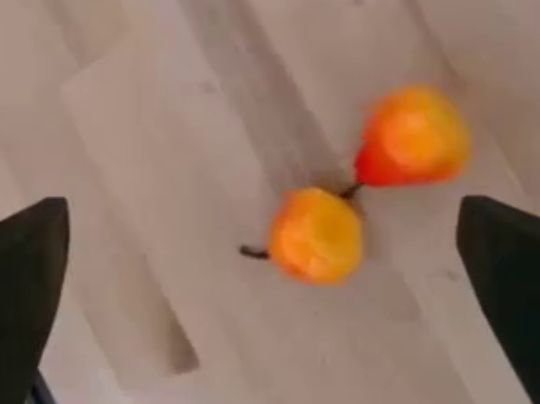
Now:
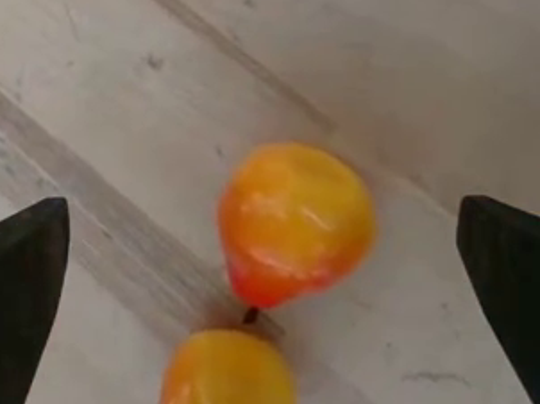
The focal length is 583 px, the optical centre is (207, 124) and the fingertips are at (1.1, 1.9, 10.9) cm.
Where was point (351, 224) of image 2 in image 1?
[450, 154]
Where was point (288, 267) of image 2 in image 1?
[405, 162]
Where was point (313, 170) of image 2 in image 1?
[443, 111]
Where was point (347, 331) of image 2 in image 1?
[408, 228]
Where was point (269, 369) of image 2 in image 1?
[349, 229]
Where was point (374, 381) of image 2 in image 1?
[414, 272]
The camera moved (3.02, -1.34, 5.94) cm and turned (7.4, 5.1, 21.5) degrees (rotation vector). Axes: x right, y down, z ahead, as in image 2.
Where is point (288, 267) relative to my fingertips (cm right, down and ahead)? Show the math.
Same point in image 1: (405, 162)
Lens distortion: small
Without the rotation = (405, 162) rotated by (-7.4, -5.1, -21.5) degrees = (365, 170)
Shift in y = 170 - 267 = -97 px
Pixels from centre = 170 - 124 = 46 px
Depth = (focal length * move down - pixels from centre * move ahead) / shift = (583 * (-1.34) - 46 * 5.94) / (-97) = (-781.22 - 273.24) / (-97) = -1054.46 / (-97) = 10.9 cm
Right of the camera = (x - centre x) * depth / focal length = (288 - 207) * 10.9 / 583 = 1.5 cm
Down from the camera = (y - centre y) * depth / focal length = (267 - 124) * 10.9 / 583 = 2.7 cm
Offset = (right, down, depth) - fingertips = (1.5, 2.7, 10.9) - (1.1, 1.9, 10.9) = (0.4, 0.8, 0.0) cm
Is that point where the fingertips would close? yes
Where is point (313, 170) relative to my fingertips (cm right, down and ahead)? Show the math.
Same point in image 1: (443, 111)
Lens distortion: small
Without the rotation = (443, 111) rotated by (-7.4, -5.1, -21.5) degrees = (378, 111)
Shift in x = 378 - 313 = 65 px
Pixels from centre = 378 - 207 = 171 px
Depth = (focal length * move right - pixels from centre * move ahead) / shift = (583 * 3.02 - 171 * 5.94) / 65 = (1760.66 - 1015.74) / 65 = 744.92 / 65 = 11.5 cm
Right of the camera = (x - centre x) * depth / focal length = (313 - 207) * 11.5 / 583 = 2.1 cm
Down from the camera = (y - centre y) * depth / focal length = (170 - 124) * 11.5 / 583 = 0.9 cm
Offset = (right, down, depth) - fingertips = (2.1, 0.9, 11.5) - (1.1, 1.9, 10.9) = (1.0, -1.0, 0.6) cm
Is that point where the fingertips would close? maybe
